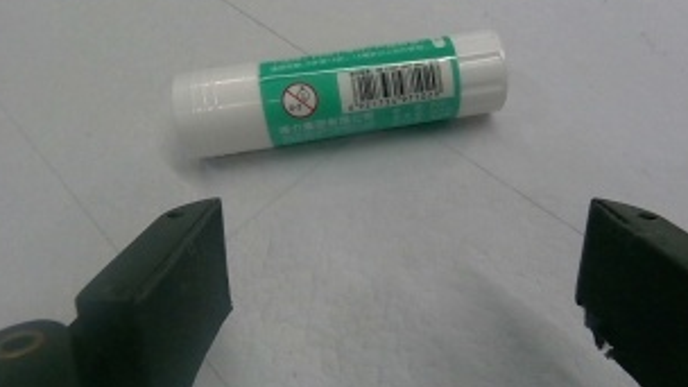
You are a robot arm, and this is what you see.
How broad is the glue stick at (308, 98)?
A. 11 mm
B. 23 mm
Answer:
B
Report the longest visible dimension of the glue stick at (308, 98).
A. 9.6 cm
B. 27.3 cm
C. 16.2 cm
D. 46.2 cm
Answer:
A
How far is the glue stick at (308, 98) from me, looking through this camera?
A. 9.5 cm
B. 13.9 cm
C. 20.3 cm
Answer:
B
